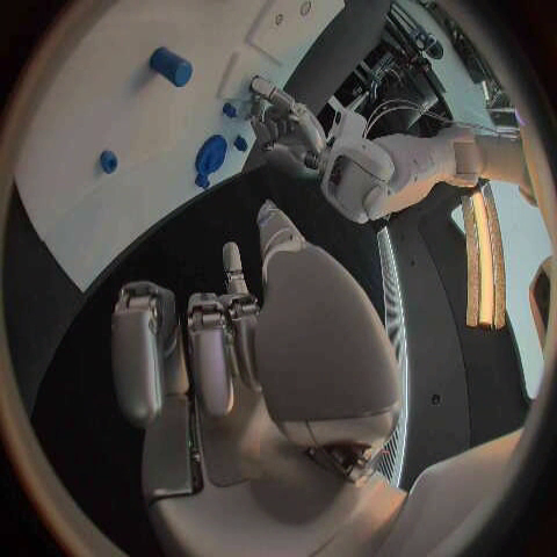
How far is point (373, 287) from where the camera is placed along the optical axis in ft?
4.996

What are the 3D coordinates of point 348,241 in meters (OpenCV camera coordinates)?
(0.756, -0.303, 1.464)

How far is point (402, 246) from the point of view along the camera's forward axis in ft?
5.544

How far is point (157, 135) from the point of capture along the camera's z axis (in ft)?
0.366

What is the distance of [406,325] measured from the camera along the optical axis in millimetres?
1231

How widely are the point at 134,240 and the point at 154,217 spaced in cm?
4.5

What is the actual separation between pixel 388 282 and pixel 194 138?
2.152 m

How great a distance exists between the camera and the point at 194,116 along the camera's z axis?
0.450ft

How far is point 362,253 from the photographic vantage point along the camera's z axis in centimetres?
159.0

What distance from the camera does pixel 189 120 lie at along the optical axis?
13.5cm

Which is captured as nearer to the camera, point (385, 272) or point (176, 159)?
point (176, 159)

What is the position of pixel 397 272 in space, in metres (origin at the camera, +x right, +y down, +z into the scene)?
(1.544, -0.073, 1.604)

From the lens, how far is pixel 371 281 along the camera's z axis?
1.537m

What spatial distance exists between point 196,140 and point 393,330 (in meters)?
1.867

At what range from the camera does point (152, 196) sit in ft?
0.558

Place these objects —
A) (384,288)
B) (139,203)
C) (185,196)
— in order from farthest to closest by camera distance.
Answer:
(384,288) → (185,196) → (139,203)

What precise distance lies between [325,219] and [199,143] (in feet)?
4.278

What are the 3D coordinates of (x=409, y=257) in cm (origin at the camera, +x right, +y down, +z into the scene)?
(169.7, -22.5, 153.1)

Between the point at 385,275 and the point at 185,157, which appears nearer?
the point at 185,157

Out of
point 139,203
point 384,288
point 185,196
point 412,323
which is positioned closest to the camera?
point 139,203

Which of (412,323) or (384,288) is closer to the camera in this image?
(412,323)

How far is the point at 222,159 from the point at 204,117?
80mm

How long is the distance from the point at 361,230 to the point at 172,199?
6.767ft
